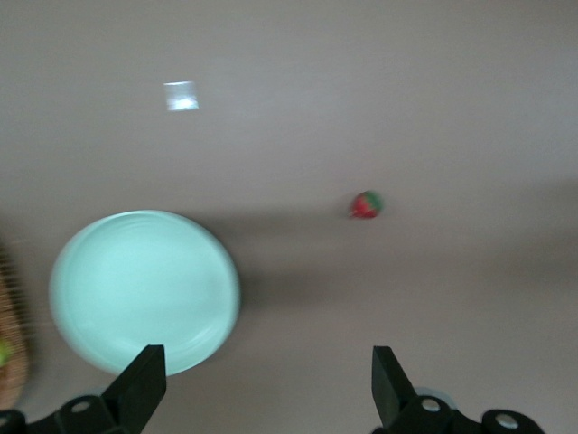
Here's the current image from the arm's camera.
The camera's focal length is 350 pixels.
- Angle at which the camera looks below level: 79°
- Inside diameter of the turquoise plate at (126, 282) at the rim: 19cm
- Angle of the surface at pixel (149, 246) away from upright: 88°
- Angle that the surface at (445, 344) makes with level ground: 0°
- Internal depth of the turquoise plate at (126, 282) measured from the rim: 2cm
